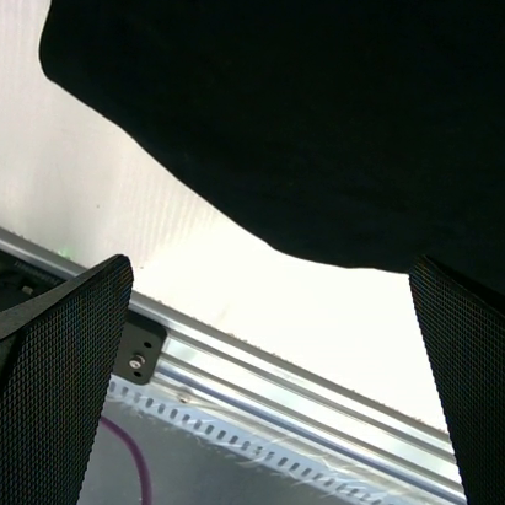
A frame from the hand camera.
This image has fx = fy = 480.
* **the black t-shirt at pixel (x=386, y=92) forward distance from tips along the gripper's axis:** 4 in
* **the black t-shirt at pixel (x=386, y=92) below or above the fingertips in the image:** above
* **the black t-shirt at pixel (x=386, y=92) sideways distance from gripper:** right 2 in
